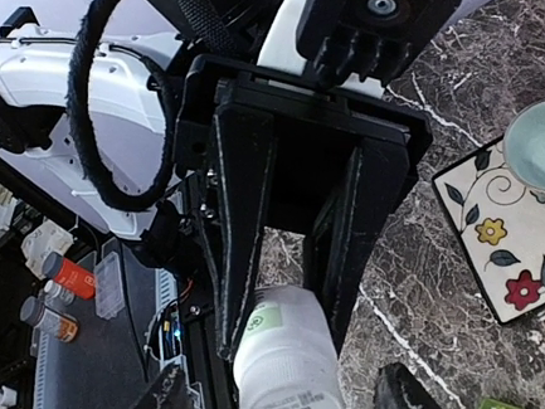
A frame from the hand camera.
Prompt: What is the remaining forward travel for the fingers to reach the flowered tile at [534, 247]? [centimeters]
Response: ~25.4 centimeters.

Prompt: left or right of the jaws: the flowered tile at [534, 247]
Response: Right.

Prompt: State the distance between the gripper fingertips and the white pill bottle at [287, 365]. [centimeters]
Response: ~0.5 centimeters.

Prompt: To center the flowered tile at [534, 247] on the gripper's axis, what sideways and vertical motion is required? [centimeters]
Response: Right by 25.9 centimeters, down by 15.7 centimeters.

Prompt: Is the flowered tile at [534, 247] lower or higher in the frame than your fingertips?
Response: Higher.

